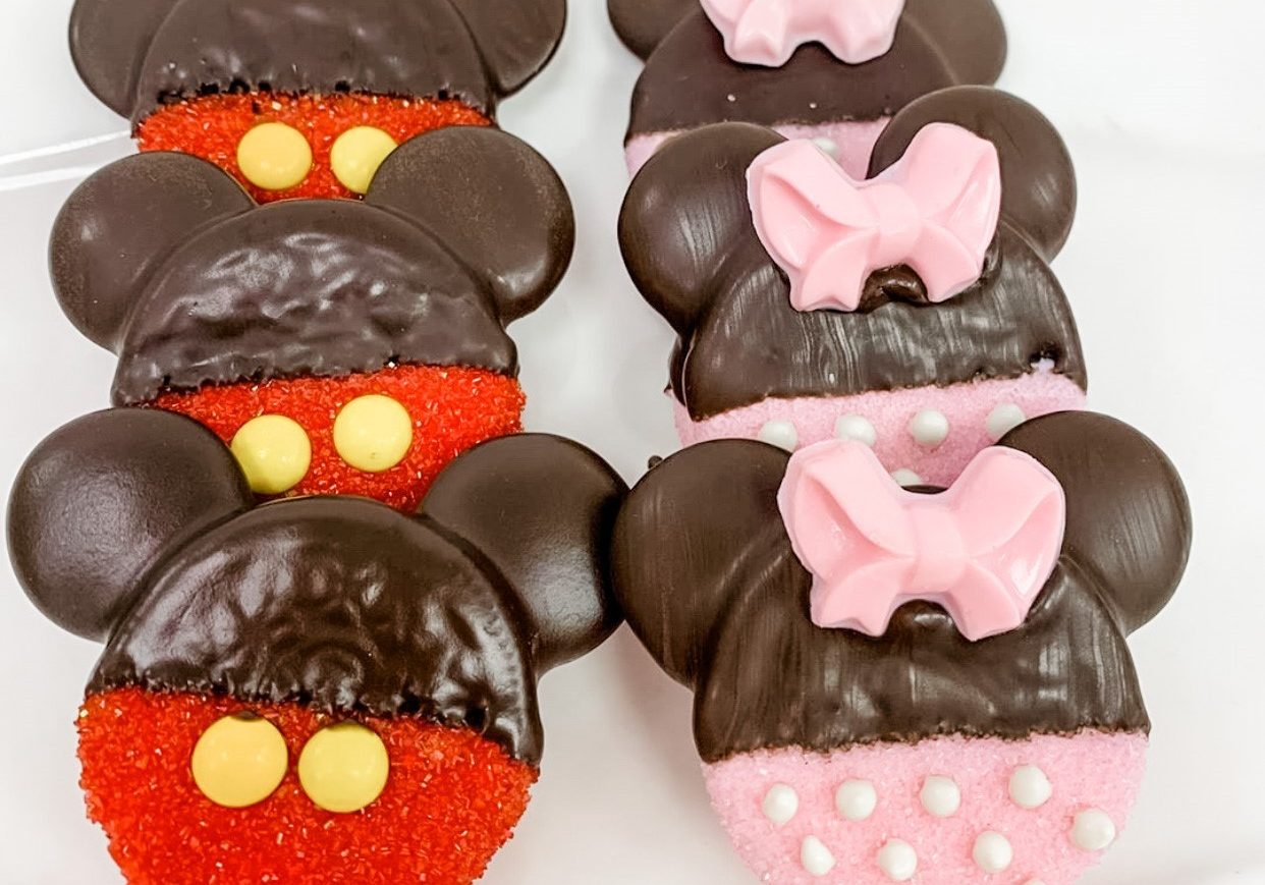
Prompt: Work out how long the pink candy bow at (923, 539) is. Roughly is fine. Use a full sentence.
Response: Tip to tip, the pink candy bow at (923, 539) measures about 30 mm.

